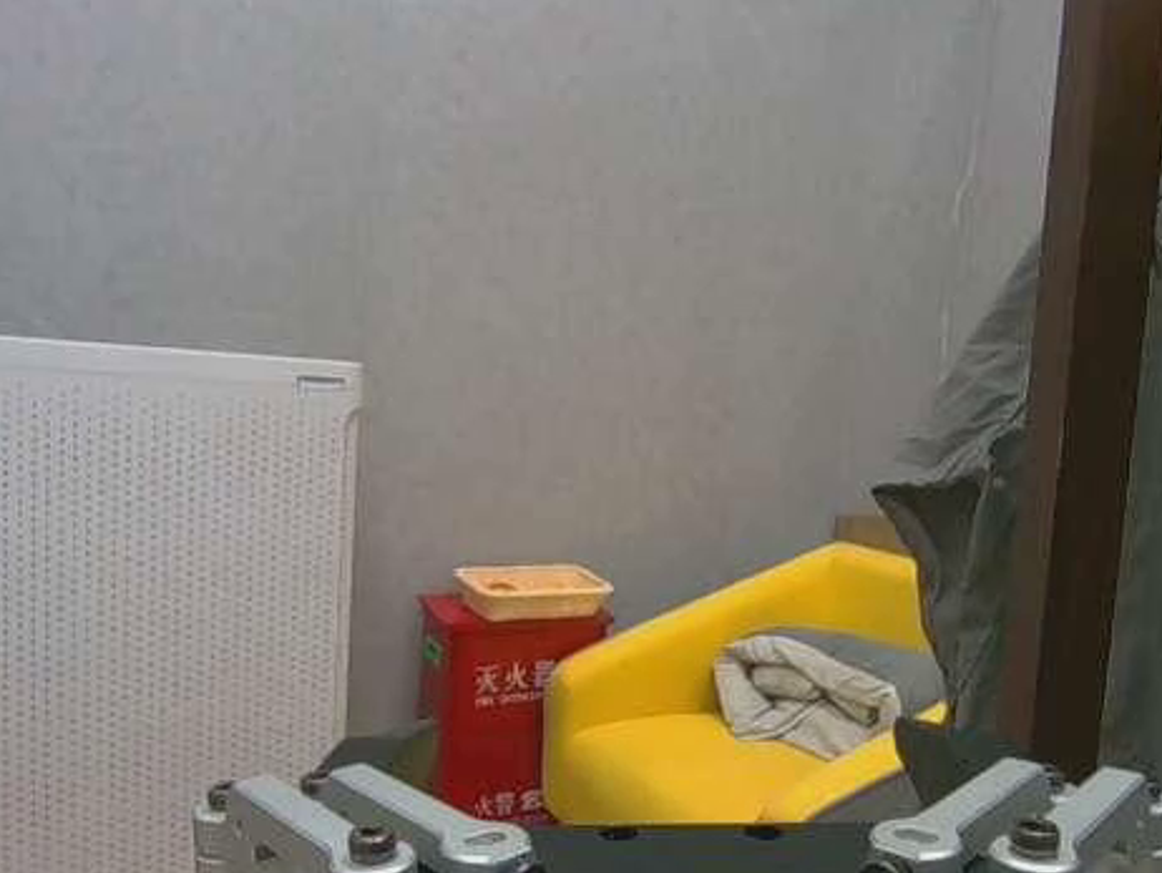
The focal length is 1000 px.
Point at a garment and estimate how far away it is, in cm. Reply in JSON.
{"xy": [823, 693], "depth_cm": 150.0}
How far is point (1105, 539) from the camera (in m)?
0.341
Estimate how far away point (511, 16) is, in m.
1.731
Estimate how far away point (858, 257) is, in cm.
214.9
